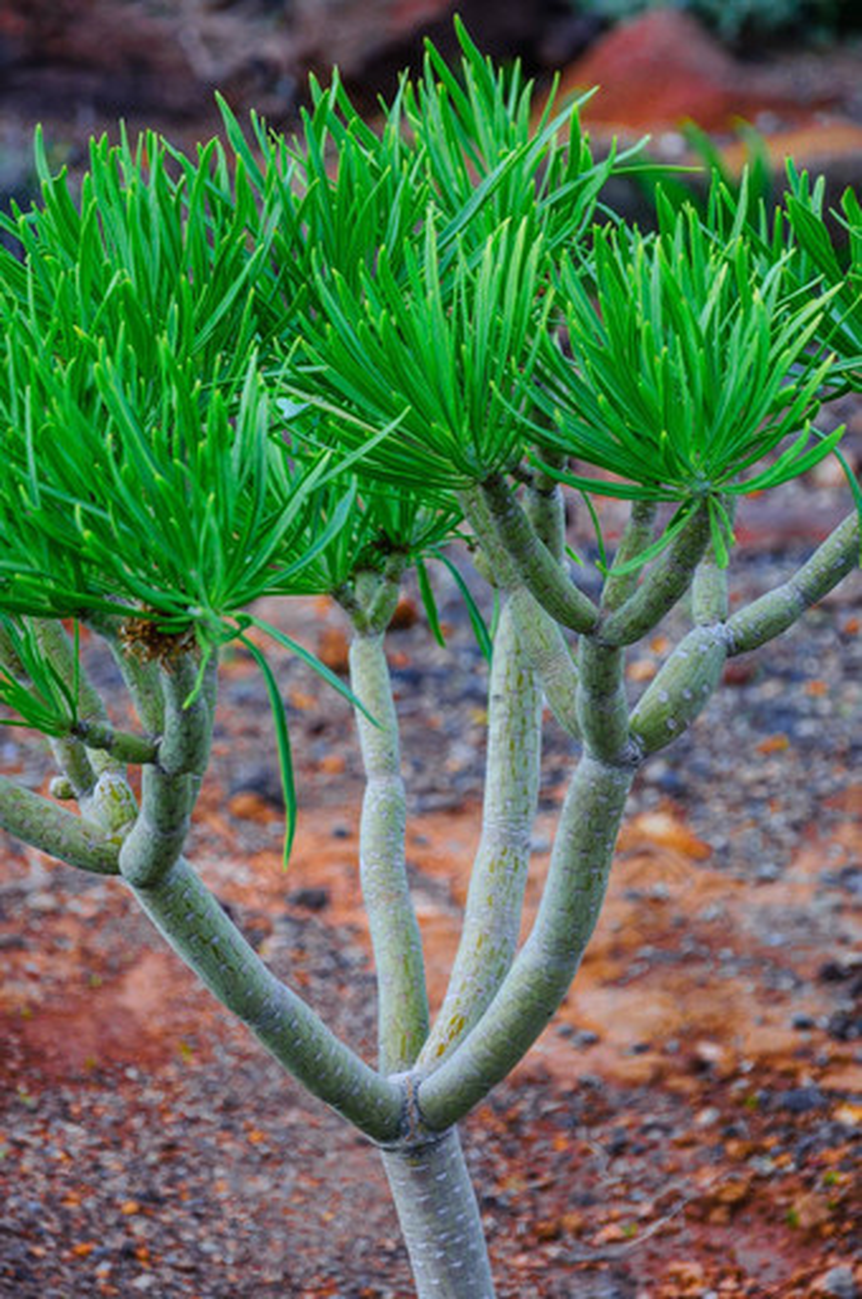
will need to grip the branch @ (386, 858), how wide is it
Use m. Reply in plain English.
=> 0.03 meters wide.
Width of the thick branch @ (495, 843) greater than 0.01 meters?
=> yes
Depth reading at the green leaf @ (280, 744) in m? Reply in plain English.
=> It's about 1.15 meters away.
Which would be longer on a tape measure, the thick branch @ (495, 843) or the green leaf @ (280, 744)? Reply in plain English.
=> The thick branch, in real size.
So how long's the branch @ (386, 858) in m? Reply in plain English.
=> Around 0.33 meters long.
